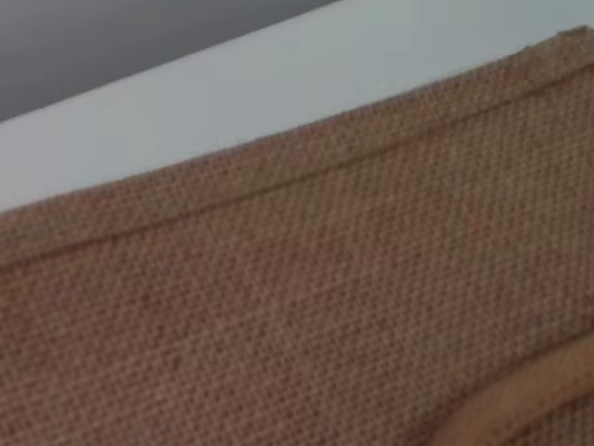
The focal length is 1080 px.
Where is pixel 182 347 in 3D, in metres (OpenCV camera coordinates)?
(-0.027, 0.029, 0.257)

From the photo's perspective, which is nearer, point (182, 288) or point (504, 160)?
point (182, 288)

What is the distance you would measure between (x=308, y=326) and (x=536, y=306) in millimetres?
63

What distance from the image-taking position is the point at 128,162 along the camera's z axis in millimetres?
293

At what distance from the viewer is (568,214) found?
0.31 metres

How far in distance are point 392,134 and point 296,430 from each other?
9.6 centimetres

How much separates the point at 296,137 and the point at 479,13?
0.351ft

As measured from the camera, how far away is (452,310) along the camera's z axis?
28.0cm

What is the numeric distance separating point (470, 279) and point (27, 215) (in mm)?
115

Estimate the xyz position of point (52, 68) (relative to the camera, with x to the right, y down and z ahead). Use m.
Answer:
(-0.078, -0.049, 0.343)

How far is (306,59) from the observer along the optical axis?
335mm

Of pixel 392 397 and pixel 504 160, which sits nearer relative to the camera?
pixel 392 397

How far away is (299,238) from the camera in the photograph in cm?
28.2

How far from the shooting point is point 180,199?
0.28 metres

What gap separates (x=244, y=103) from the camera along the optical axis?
1.040 feet

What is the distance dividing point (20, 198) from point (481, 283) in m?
0.12

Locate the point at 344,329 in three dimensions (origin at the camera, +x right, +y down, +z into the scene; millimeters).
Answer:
(12, 26, 269)

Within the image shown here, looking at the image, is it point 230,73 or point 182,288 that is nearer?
point 182,288

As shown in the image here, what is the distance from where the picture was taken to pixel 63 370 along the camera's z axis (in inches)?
9.71

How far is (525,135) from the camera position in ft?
1.05
